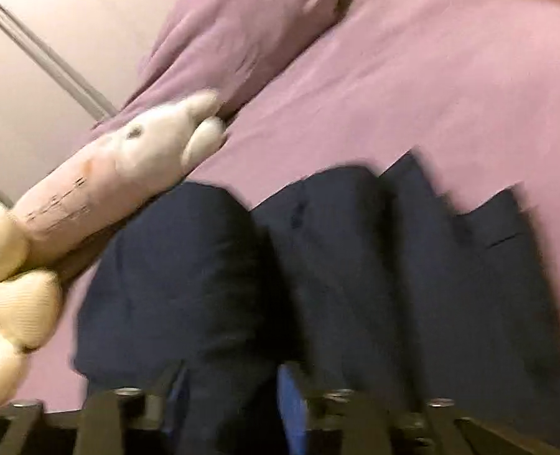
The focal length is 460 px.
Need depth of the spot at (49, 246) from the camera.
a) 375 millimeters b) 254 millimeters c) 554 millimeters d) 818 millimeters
d
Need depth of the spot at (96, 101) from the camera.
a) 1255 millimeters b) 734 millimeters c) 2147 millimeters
c
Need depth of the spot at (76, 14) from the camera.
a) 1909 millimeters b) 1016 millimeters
a
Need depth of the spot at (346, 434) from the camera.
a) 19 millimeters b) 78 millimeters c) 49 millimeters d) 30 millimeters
b
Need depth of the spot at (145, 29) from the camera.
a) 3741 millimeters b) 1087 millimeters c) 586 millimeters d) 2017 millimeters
d
